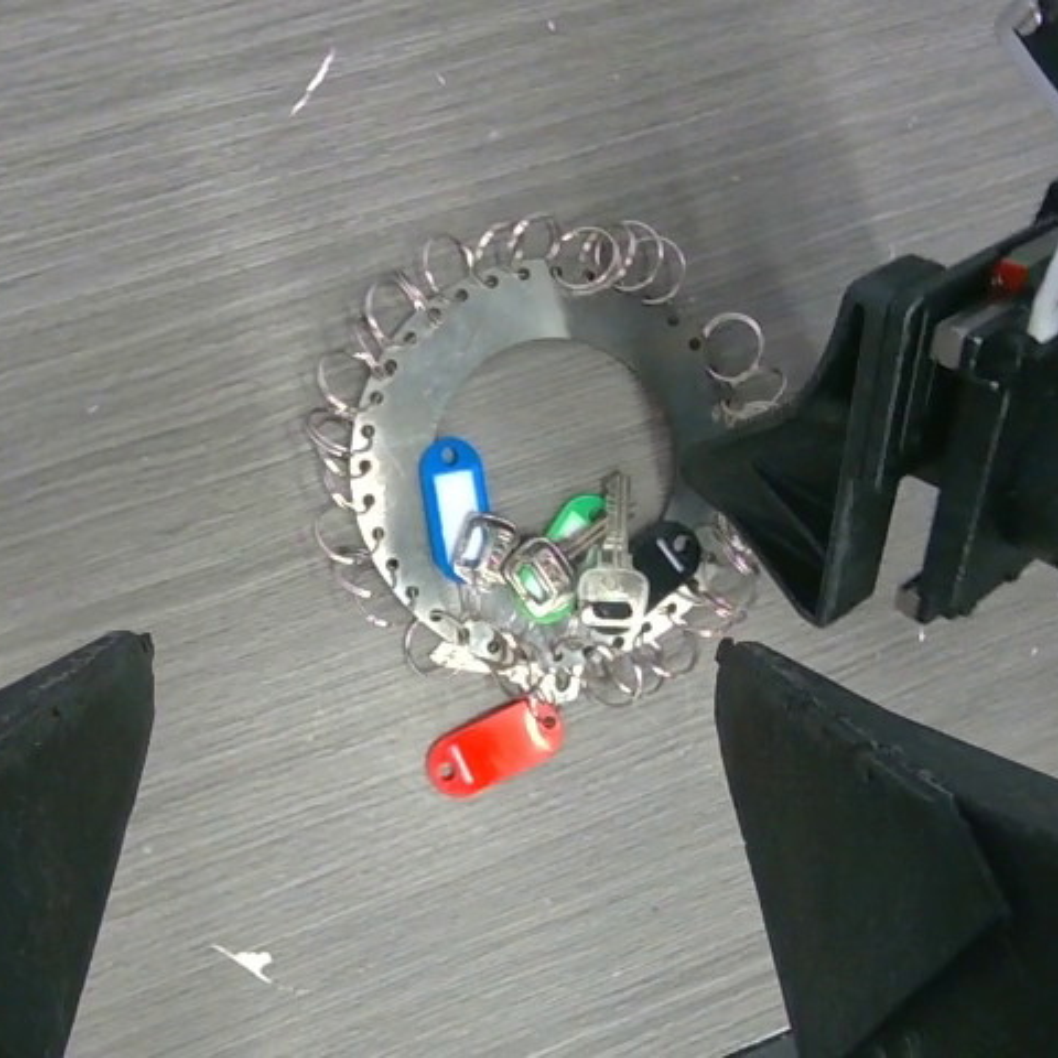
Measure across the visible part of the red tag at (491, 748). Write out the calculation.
Physical size: about 5.0 cm
Opposite edges: (430, 778), (559, 716)
Size in the image = sqrt((559 - 430)^2 + (778 - 716)^2) = 143 px
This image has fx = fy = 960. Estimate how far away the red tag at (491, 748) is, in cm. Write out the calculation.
Depth = focal length * physical size / size in the image = 960 * 5.0 / 143 = 33.6 cm
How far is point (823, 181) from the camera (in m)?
0.34
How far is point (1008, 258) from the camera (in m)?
0.21
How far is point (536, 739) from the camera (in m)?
0.33
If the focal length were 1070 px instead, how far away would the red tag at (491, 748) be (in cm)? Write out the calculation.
Depth = focal length * physical size / size in the image = 1070 * 5.0 / 143 = 37.4 cm
